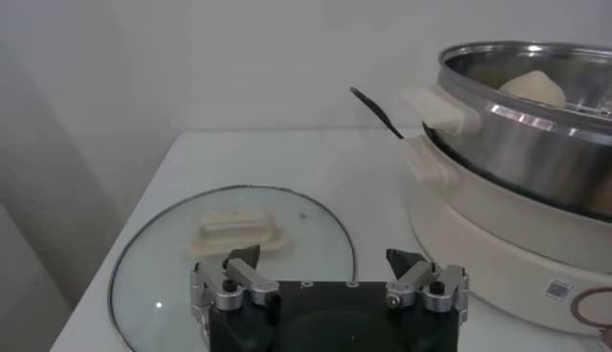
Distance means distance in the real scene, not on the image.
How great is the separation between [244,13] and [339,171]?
0.320 metres

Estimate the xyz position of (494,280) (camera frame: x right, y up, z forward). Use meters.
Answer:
(0.193, -0.106, 0.321)

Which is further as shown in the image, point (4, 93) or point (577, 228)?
point (4, 93)

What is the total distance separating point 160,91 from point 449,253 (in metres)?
0.567

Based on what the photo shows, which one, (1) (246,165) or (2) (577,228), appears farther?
(1) (246,165)

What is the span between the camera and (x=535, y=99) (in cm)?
36.2

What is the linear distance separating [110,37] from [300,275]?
521 mm

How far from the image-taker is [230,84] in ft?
1.996

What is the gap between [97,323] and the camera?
1.010 ft

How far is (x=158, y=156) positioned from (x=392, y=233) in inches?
20.30

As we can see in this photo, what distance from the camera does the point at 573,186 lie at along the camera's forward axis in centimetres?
24.8

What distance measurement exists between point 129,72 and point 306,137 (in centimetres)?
35.4

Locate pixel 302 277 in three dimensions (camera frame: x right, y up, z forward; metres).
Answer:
(-0.006, -0.115, 0.362)

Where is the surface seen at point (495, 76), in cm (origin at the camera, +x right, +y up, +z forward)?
(24.7, 13.3, 41.0)

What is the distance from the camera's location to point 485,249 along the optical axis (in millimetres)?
317

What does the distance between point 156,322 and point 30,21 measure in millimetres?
552

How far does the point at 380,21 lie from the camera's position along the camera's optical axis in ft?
1.858

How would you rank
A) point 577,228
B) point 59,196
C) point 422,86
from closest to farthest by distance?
point 577,228, point 422,86, point 59,196

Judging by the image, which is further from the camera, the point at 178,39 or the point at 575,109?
the point at 178,39

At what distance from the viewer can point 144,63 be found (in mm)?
572

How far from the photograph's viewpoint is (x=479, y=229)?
31.8cm

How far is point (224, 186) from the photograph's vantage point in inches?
19.86

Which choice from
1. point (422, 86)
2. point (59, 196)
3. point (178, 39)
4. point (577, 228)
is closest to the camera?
point (577, 228)
